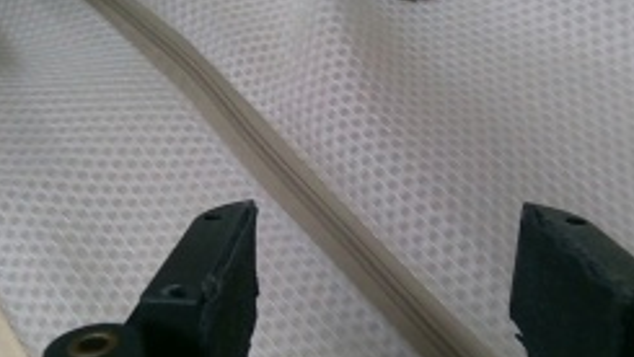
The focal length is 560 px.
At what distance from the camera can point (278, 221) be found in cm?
16.5

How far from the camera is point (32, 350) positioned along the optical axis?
161 millimetres

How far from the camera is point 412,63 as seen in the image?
0.180m

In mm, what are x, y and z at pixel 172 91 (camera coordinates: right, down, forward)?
(-49, -29, 193)

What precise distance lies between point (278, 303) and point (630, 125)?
0.371 ft

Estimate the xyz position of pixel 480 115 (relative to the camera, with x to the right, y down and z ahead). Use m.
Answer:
(0.049, -0.019, 0.169)

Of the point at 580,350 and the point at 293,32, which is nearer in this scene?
the point at 580,350

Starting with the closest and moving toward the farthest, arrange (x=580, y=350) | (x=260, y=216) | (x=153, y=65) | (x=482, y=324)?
(x=580, y=350) → (x=482, y=324) → (x=260, y=216) → (x=153, y=65)

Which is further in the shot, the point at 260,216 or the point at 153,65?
the point at 153,65

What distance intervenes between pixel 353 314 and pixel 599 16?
12.2 centimetres

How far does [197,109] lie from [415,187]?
0.077 m

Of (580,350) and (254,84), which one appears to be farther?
(254,84)

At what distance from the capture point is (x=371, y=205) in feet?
0.522

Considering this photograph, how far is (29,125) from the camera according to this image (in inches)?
7.87

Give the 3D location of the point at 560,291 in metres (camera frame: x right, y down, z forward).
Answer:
(0.034, 0.016, 0.077)

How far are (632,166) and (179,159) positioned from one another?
5.31 inches

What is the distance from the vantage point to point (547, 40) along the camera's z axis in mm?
177

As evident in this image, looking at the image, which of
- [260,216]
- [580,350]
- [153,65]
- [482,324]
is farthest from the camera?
[153,65]

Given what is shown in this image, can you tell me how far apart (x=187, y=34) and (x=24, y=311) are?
0.345 feet

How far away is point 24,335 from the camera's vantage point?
0.164m

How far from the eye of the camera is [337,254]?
0.515 feet

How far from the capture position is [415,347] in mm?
143

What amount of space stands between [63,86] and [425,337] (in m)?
0.154
